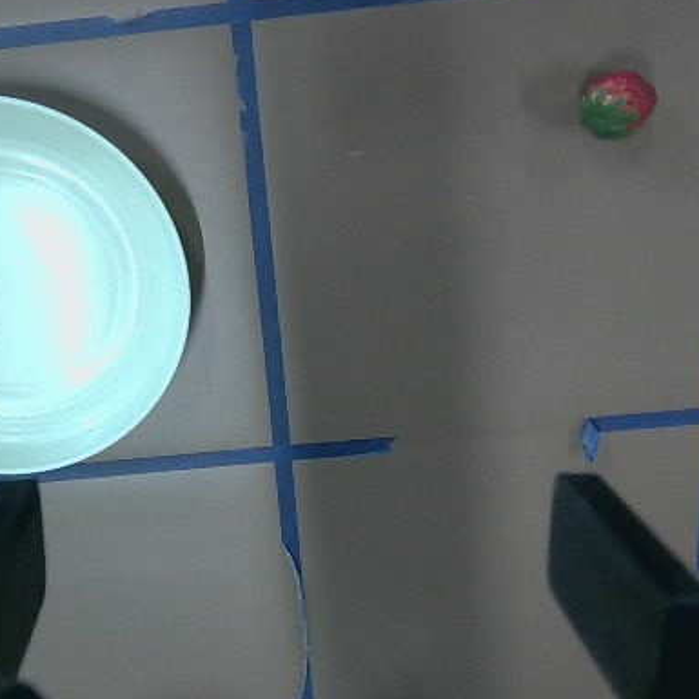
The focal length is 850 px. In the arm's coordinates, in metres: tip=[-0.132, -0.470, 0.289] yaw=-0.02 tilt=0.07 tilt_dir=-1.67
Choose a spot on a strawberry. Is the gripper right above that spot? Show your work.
Strawberry: at (616, 104)
Spot straight below the gripper: (270, 215)
Gap right in the picture ≈ 0.158 m
Gap up in the picture ≈ 0.055 m
Picture right, in the arm's axes = (cos(yaw), sin(yaw)) = (cos(-0.02), sin(-0.02)) = (1.000, -0.020)
Picture up, in the arm's axes = (-sin(yaw), cos(yaw)) = (0.020, 1.000)
Move = gap right × picture right + gap up × picture up = 0.158 × (1.000, -0.020) + 0.055 × (0.020, 1.000) = (0.159, 0.052) m
Goal = tip + move = (-0.132, -0.470) + (0.159, 0.052) = (0.027, -0.418) m
Length of the move = √(0.159² + 0.052²) = 0.167 m
Lined up (within 0.02 m)? 0.167 ≥ 0.02, so no
